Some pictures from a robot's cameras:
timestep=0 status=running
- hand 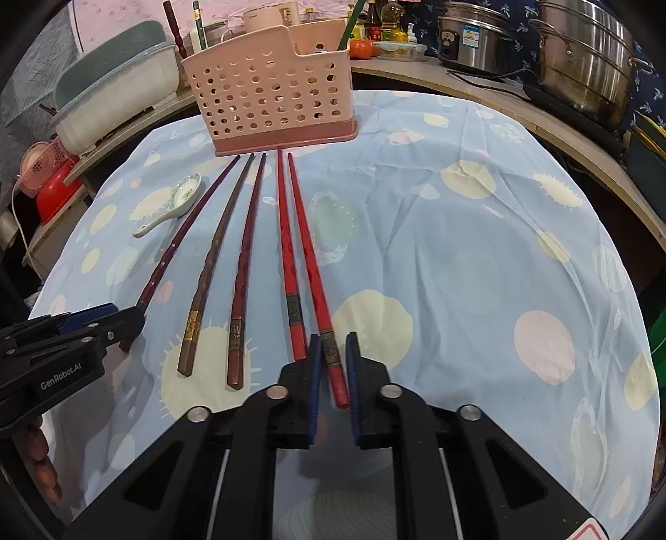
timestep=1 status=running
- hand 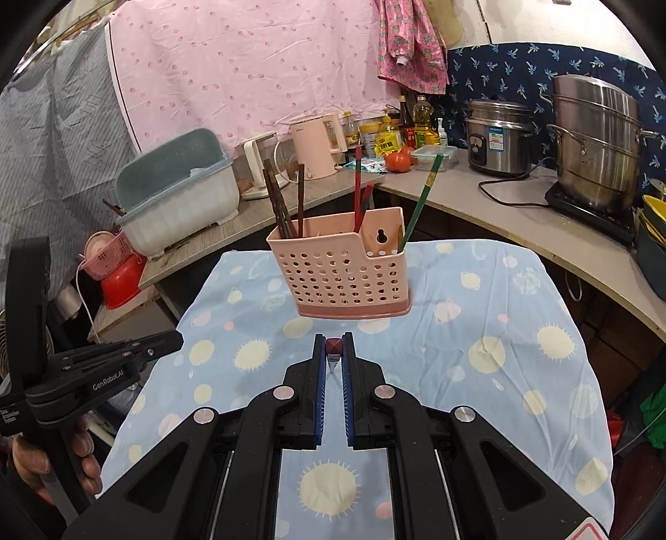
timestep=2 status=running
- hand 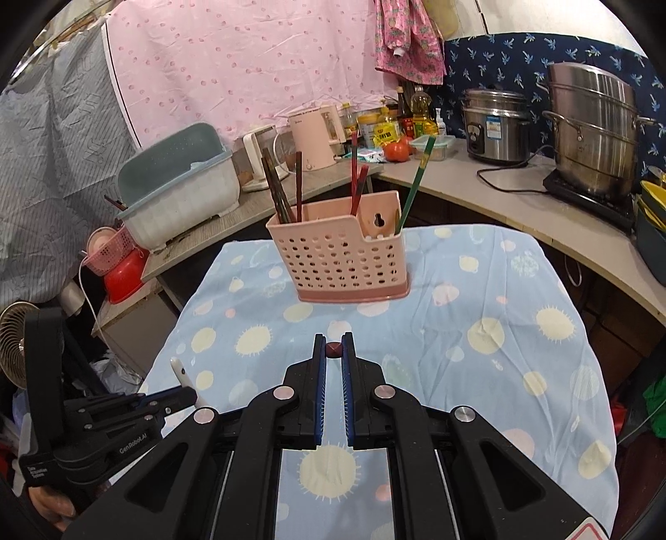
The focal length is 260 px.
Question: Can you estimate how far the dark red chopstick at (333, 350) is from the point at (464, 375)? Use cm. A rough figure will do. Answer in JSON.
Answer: {"answer_cm": 21}

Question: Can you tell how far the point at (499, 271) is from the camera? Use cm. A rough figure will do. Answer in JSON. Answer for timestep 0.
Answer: {"answer_cm": 14}

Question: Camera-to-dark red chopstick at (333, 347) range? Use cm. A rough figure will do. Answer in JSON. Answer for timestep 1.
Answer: {"answer_cm": 12}

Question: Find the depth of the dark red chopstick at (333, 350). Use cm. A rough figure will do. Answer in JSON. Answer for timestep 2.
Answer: {"answer_cm": 12}

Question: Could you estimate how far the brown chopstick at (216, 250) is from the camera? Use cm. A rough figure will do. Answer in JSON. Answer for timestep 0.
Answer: {"answer_cm": 18}

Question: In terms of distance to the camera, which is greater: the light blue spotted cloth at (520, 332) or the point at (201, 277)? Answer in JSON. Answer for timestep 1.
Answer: {"answer": "point at (201, 277)"}

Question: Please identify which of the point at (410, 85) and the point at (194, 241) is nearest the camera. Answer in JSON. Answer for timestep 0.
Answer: {"answer": "point at (194, 241)"}

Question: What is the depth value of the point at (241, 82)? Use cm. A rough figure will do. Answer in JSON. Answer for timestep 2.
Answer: {"answer_cm": 72}

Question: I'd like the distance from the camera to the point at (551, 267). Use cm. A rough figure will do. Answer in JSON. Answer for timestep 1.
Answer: {"answer_cm": 38}

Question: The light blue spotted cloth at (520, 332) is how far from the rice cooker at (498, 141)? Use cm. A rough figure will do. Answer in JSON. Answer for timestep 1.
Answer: {"answer_cm": 65}

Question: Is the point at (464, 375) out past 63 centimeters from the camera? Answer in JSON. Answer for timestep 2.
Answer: {"answer": false}

